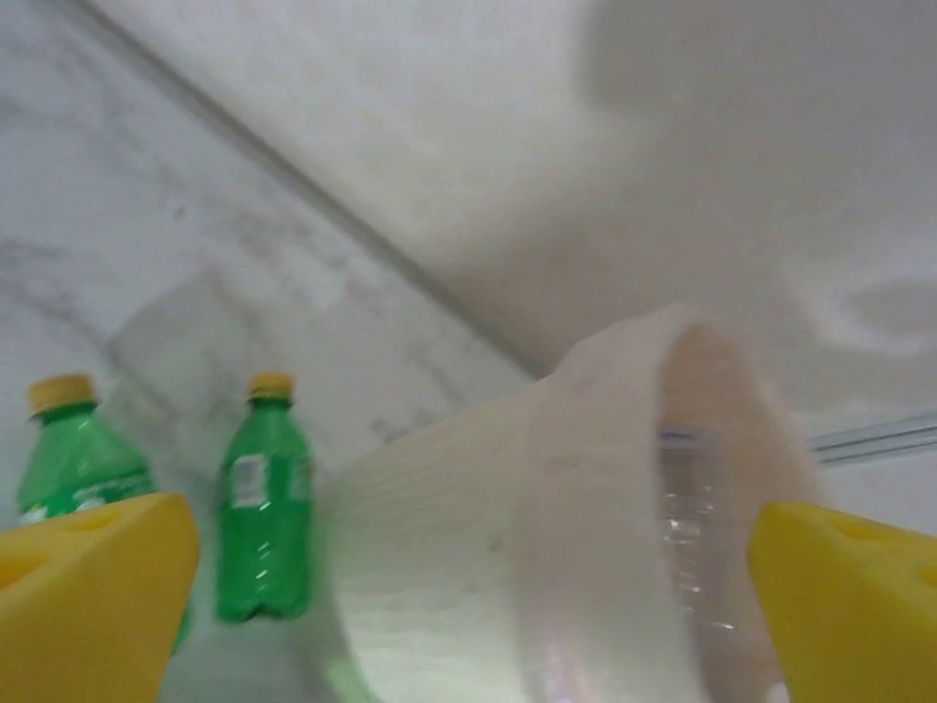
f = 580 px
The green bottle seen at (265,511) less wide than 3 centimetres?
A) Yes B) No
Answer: B) No
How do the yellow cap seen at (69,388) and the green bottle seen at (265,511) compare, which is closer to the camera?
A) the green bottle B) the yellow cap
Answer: B) the yellow cap
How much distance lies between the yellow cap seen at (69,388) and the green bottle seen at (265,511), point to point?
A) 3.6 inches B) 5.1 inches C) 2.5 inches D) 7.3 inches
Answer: B) 5.1 inches
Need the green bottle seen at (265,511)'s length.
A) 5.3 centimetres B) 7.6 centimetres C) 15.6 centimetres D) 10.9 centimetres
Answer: C) 15.6 centimetres
